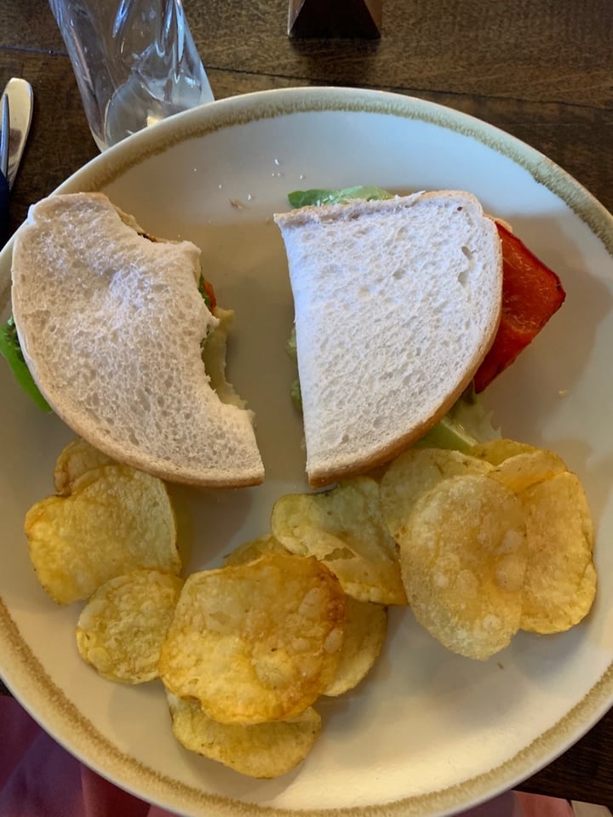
what is distance of the green lettuce leaf @ (335,196) to the camera
Measure in centimeters.
Answer:
42.2
What is the distance between the camera and the potato chip @ (255,639) (centimeters)?
Answer:
36.8
Let me know the depth of the roasted red pepper strip @ (520,306). Measure in centimeters.
Answer:
39.6
what depth is the pile of potato crisps at
Measure in centimeters.
Answer:
36.5
